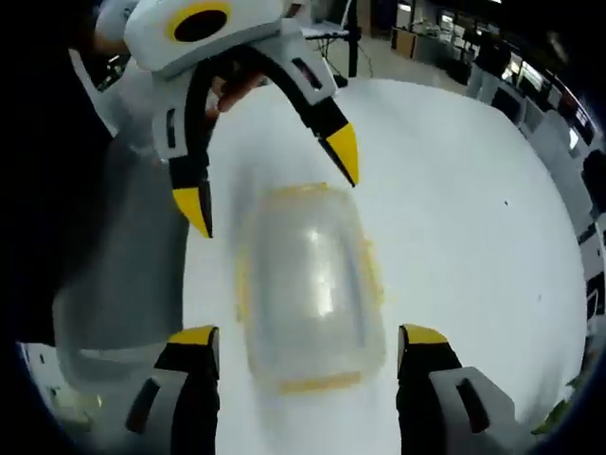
Do you think the surface at column 257, row 391 or the surface at column 216, row 324 is closer to the camera?
surface at column 257, row 391
distance camera the container at column 308, row 284
(in inches) Round it. Number only.
9
Camera distance of the surface at column 387, row 335 in inches? Round it. Number only.
8
How much distance separates the camera from the surface at column 294, row 146 in inches? Round it. Number only.
13
Give me the range from the camera to the surface at column 273, row 383. (in inches) Round it. Number only.
7
Compute the norm of the vector from the surface at column 387, row 335 to the container at column 308, row 284. (in inches) Round it. Number only.
4
